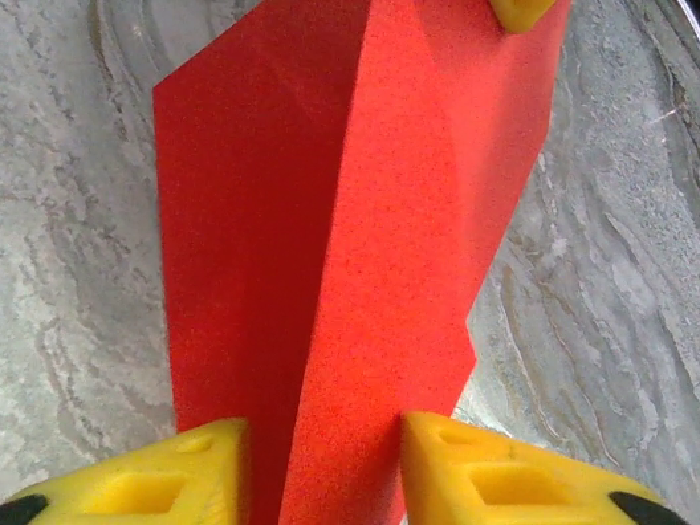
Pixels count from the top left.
Query: How far does the camera sit from the surface at x=58, y=394? Report lengths in inches. Just the number.
Result: 3.7
Query: depth of the surface at x=119, y=345
Report lengths in inches. Just the number.
Result: 4.0
Query: What depth would a depth sensor at the camera report for the surface at x=195, y=45? Report lengths in inches. Just the number.
Result: 5.0
Query: Which one is closer to the lens, the surface at x=495, y=257 or the surface at x=415, y=341, in this image?
Result: surface at x=415, y=341
Query: distance from camera to the surface at x=97, y=200? Report lengths in inches. Just the number.
Result: 4.2
Query: how far is it the surface at x=495, y=257 to the surface at x=591, y=121
Report lengths in inches. Just the number.
Result: 3.5
Query: What's the range from the camera to the surface at x=591, y=121? Report lengths in inches. Just the number.
Result: 8.2
